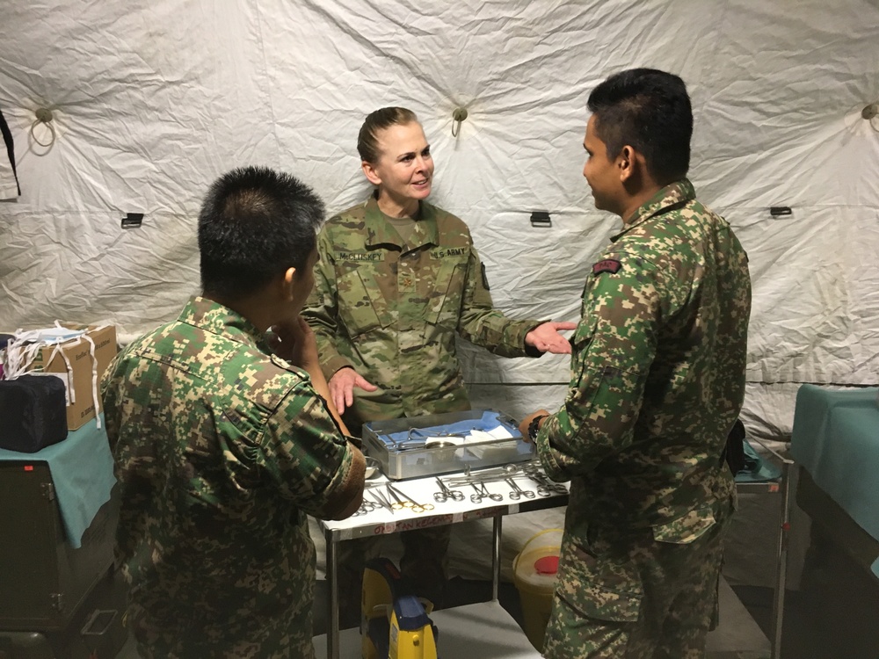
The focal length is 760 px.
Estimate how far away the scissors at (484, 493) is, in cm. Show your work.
Edges: (471, 482), (499, 501)
Actual span parallel to the image plane ≈ 7.8 cm
Span in pixels = √((499 - 471)² + (501 - 482)²) = 34 px
Distance = focal length · actual span / span in pixels = 760 · 7.8 / 34 = 174.4 cm
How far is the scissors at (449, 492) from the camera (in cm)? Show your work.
Edges: (434, 497), (464, 497)
Actual span parallel to the image plane ≈ 7.0 cm
Span in pixels = 464 - 434 = 30 px
Distance = focal length · actual span / span in pixels = 760 · 7.0 / 30 = 177.3 cm
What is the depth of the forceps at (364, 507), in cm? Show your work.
Edges: (351, 516), (377, 503)
Actual span parallel to the image plane ≈ 6.1 cm
Span in pixels = √((377 - 351)² + (516 - 503)²) = 29 px
Distance = focal length · actual span / span in pixels = 760 · 6.1 / 29 = 159.9 cm
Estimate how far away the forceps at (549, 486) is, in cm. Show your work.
Edges: (527, 473), (567, 494)
Actual span parallel to the image plane ≈ 10.7 cm
Span in pixels = √((567 - 527)² + (494 - 473)²) = 45 px
Distance = focal length · actual span / span in pixels = 760 · 10.7 / 45 = 180.7 cm
